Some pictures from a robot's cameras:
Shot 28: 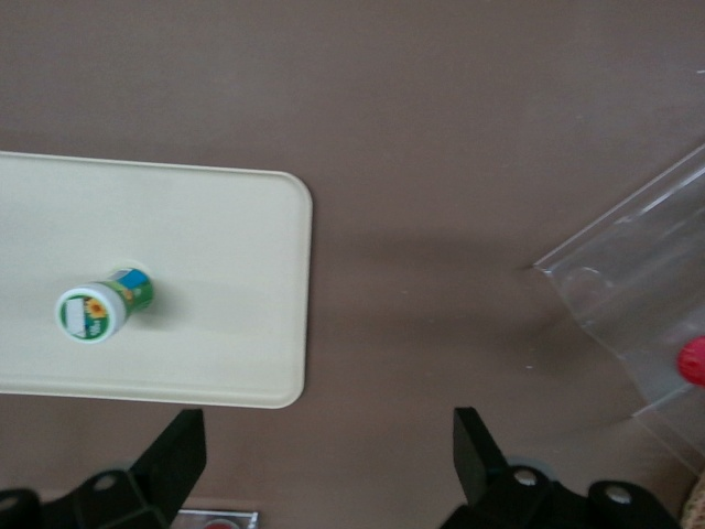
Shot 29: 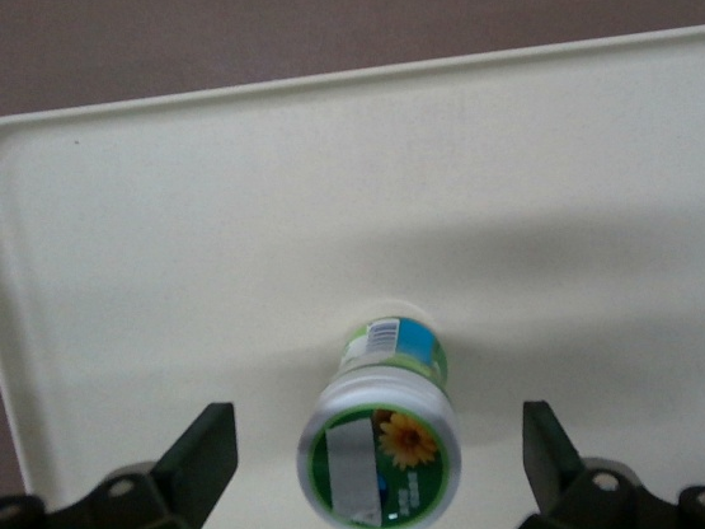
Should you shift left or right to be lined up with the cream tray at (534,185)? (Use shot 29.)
Right

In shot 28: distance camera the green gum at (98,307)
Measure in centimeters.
37.8 cm

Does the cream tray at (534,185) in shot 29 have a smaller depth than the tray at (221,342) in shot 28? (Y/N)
Y

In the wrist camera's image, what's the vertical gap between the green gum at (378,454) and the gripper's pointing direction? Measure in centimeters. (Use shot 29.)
1.7 cm down

